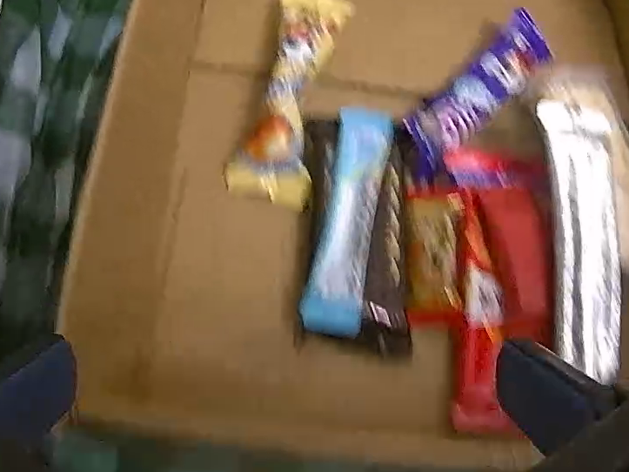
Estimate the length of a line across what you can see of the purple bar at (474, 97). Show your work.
Real size ≈ 3.0 cm
Opposite edges: (453, 77), (493, 116)
Size in pixels = √((493 − 453)² + (116 − 77)²) = 56 px
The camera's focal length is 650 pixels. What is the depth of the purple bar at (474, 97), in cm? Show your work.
Distance from the camera = focal length × real size / size in pixels = 650 × 3.0 / 56 = 34.8 cm
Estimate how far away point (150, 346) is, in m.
0.280
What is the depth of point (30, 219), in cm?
31.7
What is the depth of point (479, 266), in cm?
29.2
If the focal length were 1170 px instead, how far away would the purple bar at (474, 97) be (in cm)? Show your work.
Distance from the camera = focal length × real size / size in pixels = 1170 × 3.0 / 56 = 62.7 cm
